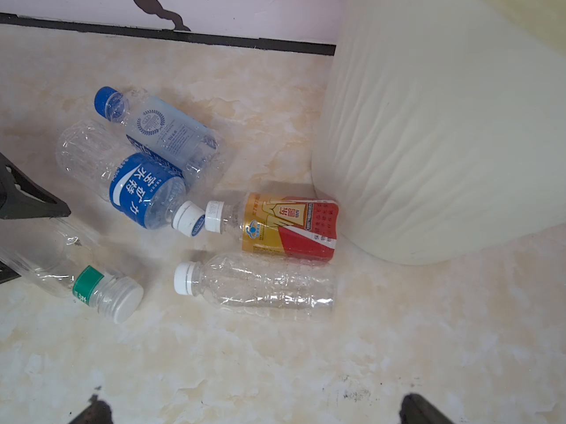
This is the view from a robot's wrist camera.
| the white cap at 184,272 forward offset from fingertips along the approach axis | 0.186 meters |
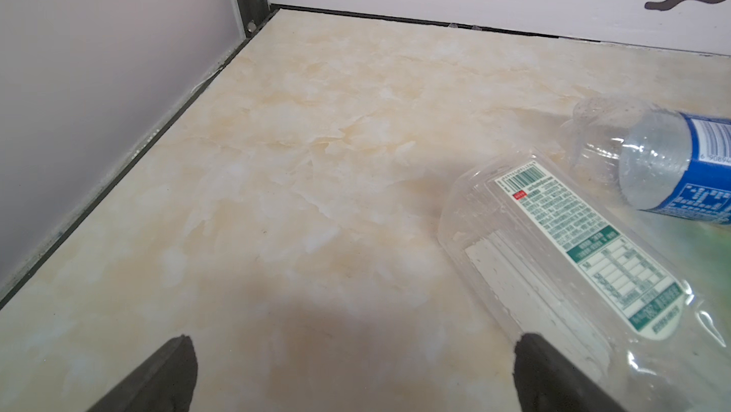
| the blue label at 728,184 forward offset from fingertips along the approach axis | 0.089 meters |
